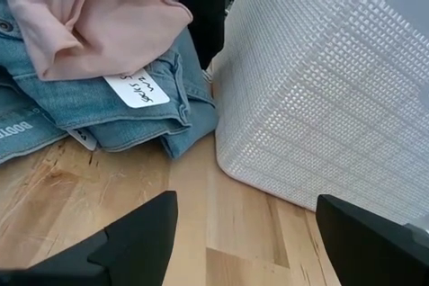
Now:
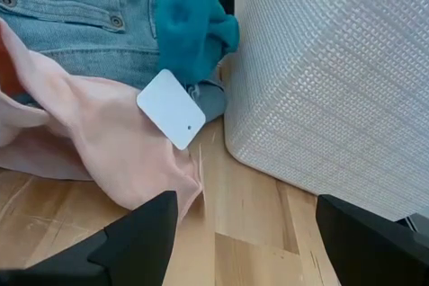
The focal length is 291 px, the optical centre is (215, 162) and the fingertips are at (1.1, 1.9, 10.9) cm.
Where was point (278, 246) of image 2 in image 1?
[268, 261]
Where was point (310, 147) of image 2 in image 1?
[299, 162]
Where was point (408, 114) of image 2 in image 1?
[391, 130]
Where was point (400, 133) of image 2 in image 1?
[385, 148]
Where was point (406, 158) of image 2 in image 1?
[391, 172]
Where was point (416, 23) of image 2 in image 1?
[393, 47]
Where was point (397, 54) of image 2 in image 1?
[377, 75]
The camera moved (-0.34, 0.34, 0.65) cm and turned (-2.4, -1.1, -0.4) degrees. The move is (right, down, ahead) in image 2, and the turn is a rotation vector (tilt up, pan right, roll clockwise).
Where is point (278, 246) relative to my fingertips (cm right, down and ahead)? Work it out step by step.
In image 1: (268, 261)
Lens distortion: small
Without the rotation = (268, 261) rotated by (2.4, 1.1, 0.4) degrees = (272, 248)
Shift in x = 272 - 278 = -6 px, too small to triangulate
Depth ≈ 25.5 cm
Right of the camera = (x - centre x) × depth / focal length = (278 - 215) × 25.5 / 291 = 5.5 cm
Down from the camera = (y - centre y) × depth / focal length = (246 - 162) × 25.5 / 291 = 7.4 cm
Offset = (right, down, depth) - fingertips = (5.5, 7.4, 25.5) - (1.1, 1.9, 10.9) = (4.4, 5.5, 14.6) cm
Between the fingers? no
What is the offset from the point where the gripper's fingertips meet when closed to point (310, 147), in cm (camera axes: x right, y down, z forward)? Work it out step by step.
In image 1: (299, 162)
Lens distortion: small
Without the rotation = (299, 162) rotated by (2.4, 1.1, 0.4) degrees = (305, 150)
Shift in x = 305 - 310 = -5 px, too small to triangulate
Depth ≈ 27.9 cm
Right of the camera = (x - centre x) × depth / focal length = (310 - 215) × 27.9 / 291 = 9.1 cm
Down from the camera = (y - centre y) × depth / focal length = (147 - 162) × 27.9 / 291 = -1.4 cm
Offset = (right, down, depth) - fingertips = (9.1, -1.4, 27.9) - (1.1, 1.9, 10.9) = (8.0, -3.3, 17.0) cm
Between the fingers? no
